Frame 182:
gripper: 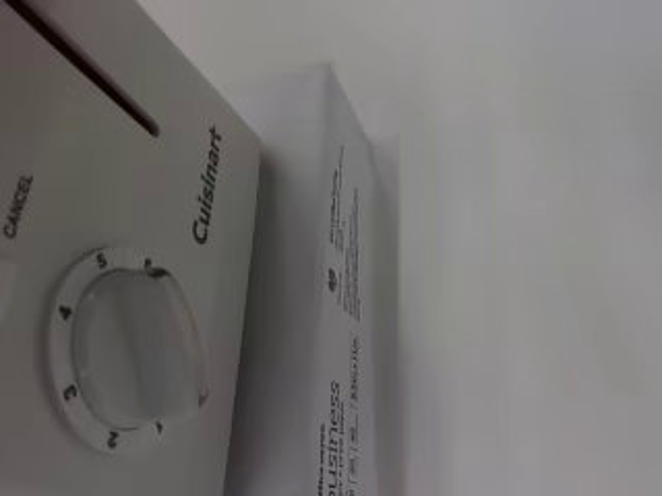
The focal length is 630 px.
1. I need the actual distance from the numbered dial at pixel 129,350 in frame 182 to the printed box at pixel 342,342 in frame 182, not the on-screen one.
8.5 cm.
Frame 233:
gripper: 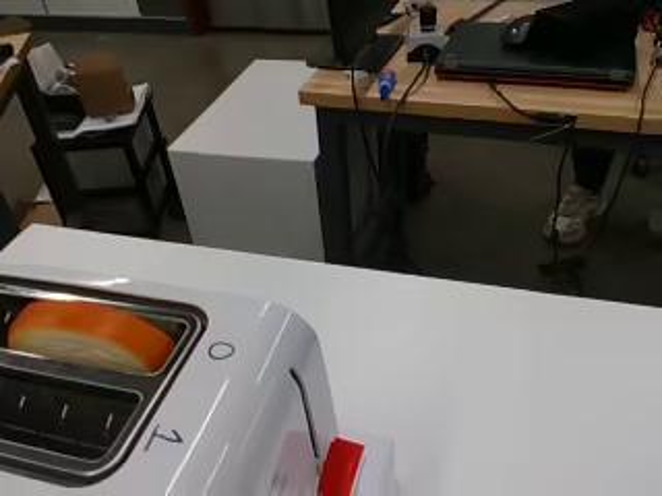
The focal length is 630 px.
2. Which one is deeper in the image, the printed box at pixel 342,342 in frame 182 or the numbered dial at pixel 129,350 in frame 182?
The printed box.
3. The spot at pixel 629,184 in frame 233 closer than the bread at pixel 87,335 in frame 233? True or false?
False.
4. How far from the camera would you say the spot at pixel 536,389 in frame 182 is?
22.8 cm.
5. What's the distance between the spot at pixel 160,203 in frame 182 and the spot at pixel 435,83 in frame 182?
17.6 cm.
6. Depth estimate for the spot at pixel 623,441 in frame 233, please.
51.1 cm.
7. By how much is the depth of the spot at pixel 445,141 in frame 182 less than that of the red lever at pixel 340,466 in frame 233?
8.6 cm.
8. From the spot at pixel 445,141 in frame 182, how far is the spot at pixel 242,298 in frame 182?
13.1 cm.
